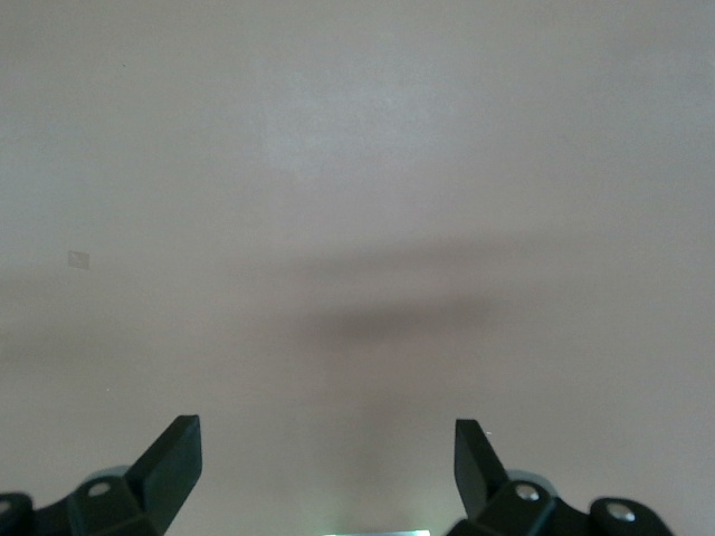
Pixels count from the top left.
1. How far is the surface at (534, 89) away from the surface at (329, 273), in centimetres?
34.5 centimetres
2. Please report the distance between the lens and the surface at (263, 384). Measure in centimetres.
62.0 centimetres
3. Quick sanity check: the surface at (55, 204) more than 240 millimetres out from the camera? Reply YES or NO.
YES
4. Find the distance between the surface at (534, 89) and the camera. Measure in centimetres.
52.6 centimetres
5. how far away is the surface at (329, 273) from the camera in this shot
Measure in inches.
22.9 inches
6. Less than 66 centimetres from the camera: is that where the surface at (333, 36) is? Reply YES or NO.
YES
